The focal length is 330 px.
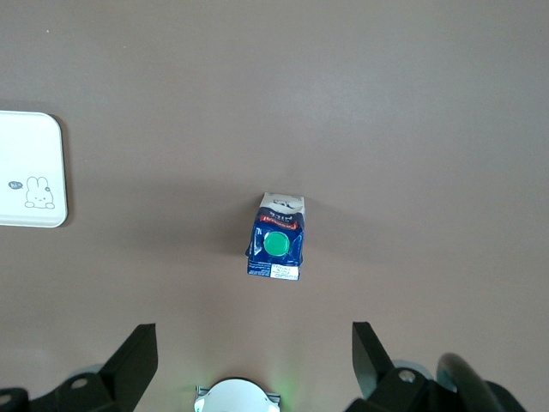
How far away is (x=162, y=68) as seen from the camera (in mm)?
594

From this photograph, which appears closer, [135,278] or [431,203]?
[431,203]

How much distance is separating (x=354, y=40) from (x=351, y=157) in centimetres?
20.2

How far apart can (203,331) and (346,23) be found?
65.7 centimetres

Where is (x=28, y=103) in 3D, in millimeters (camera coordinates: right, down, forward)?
(-462, -194, 614)

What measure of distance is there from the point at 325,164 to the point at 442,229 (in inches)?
10.28

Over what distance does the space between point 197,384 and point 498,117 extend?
813mm

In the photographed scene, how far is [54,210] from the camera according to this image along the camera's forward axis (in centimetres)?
65.0

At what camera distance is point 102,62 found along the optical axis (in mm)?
594

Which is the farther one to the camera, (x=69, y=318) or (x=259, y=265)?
(x=69, y=318)

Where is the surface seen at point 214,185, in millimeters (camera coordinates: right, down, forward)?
(-119, -41, 636)

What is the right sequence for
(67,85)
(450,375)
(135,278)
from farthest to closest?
(135,278), (67,85), (450,375)

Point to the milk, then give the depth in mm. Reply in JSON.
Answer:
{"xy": [276, 248], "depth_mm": 445}

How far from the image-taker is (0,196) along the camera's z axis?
650 millimetres

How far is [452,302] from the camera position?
0.67 metres

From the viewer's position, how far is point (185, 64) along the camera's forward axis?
59.1 centimetres

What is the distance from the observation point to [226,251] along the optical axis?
66.3cm

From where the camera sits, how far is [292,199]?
0.61 metres
